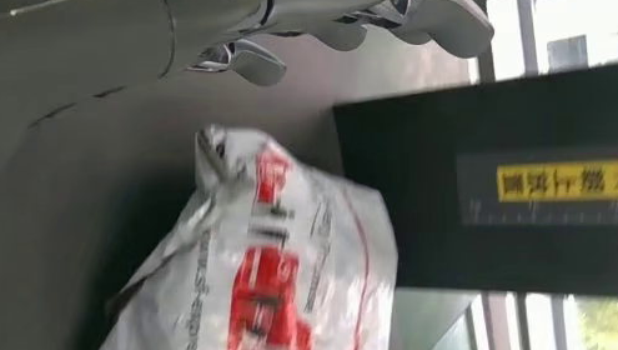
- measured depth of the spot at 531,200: 33.7 centimeters.
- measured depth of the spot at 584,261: 32.5 centimeters.
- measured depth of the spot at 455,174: 36.6 centimeters.
